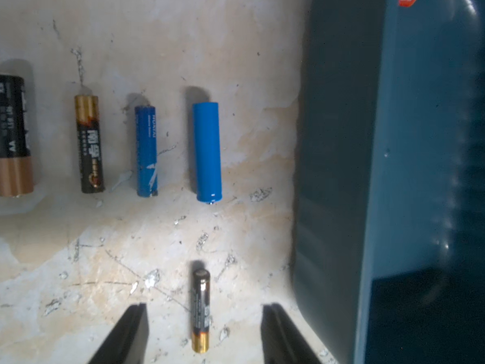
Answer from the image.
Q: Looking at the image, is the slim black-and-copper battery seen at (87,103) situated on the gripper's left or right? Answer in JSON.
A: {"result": "left"}
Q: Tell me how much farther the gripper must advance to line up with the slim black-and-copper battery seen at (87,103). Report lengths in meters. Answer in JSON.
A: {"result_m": 0.060}
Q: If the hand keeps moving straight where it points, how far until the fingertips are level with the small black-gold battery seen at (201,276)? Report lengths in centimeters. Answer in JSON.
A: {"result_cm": 4.6}
